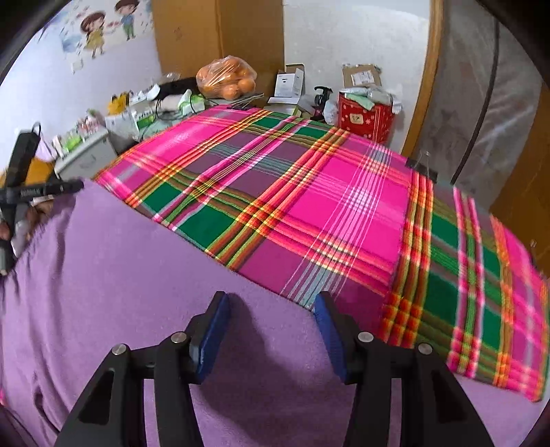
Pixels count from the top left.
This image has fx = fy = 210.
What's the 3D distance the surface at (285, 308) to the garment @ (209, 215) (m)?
About 0.103 m.

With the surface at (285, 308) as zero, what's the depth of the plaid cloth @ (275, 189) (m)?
Close to 0.070 m.

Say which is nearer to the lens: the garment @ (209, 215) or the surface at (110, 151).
The closer one is the garment @ (209, 215).

